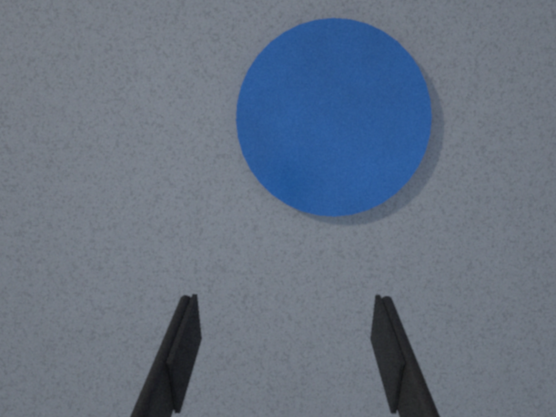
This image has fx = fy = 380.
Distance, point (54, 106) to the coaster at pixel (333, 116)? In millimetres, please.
126 millimetres
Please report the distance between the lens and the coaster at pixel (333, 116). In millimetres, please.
168 millimetres
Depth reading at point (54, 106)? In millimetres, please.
175 millimetres
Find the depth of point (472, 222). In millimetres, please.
174 millimetres
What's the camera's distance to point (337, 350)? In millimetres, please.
181 millimetres
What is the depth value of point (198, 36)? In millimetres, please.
171 millimetres
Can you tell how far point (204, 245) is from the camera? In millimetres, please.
178 millimetres
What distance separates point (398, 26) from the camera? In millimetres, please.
168 millimetres
